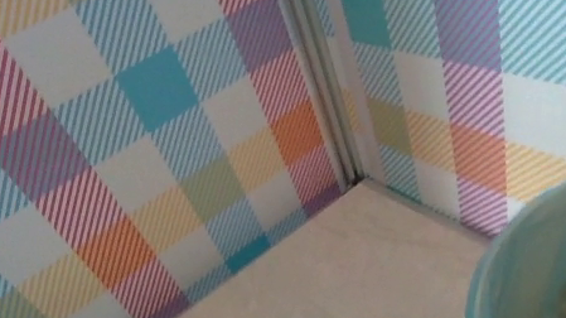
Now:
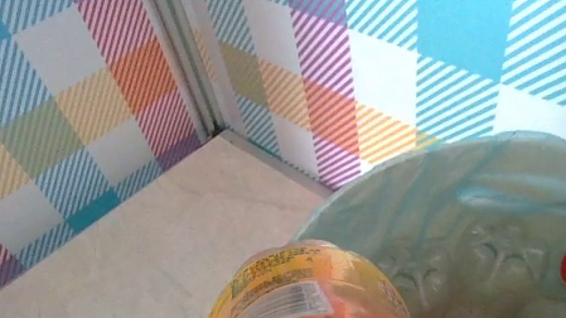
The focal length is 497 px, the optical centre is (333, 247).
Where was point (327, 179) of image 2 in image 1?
[469, 220]
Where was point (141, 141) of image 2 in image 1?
[291, 191]
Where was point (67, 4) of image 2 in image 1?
[242, 74]
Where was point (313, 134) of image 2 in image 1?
[457, 176]
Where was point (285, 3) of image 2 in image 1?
[437, 56]
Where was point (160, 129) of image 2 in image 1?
[307, 179]
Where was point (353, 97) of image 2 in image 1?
[503, 137]
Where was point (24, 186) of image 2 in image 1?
[196, 229]
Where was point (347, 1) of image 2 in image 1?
[502, 48]
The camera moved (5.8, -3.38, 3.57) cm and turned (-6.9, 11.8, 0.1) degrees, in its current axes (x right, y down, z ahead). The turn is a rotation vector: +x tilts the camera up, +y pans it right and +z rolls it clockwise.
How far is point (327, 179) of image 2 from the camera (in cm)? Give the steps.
In image 1: (469, 220)
Lens distortion: small
Without the rotation = (469, 220) rotated by (6.9, -11.8, -0.1) degrees = (364, 161)
Parallax in x = 364 - 327 = 37 px
Pixels from centre = 364 - 333 = 31 px
Depth = (focal length · move right - pixels from centre · move ahead) / parallax = (497 · 5.8 - 31 · 3.57) / 37 = (2882.6 - 110.67) / 37 = 2771.93 / 37 = 74.9 cm
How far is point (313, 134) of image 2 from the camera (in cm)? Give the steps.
In image 1: (457, 176)
Lens distortion: small
Without the rotation = (457, 176) rotated by (6.9, -11.8, -0.1) degrees = (354, 116)
Parallax in x = 354 - 313 = 41 px
Pixels from centre = 354 - 333 = 21 px
Depth = (focal length · move right - pixels from centre · move ahead) / parallax = (497 · 5.8 - 21 · 3.57) / 41 = (2882.6 - 74.97) / 41 = 2807.63 / 41 = 68.5 cm
